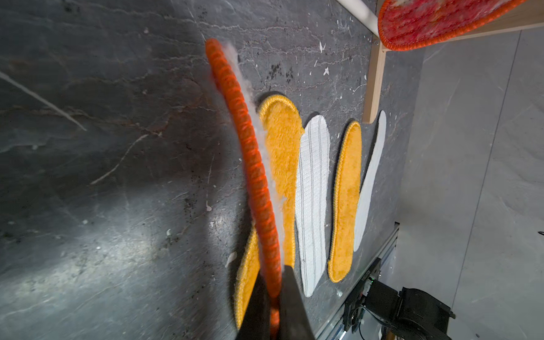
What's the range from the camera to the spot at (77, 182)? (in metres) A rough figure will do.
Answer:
0.10
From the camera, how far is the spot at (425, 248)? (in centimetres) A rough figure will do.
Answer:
66
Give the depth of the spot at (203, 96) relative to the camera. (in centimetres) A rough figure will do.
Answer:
13
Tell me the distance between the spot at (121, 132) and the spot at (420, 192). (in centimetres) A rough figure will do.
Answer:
77
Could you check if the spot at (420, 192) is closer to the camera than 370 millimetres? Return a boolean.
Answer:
false
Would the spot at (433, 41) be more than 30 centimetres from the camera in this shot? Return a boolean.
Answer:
false
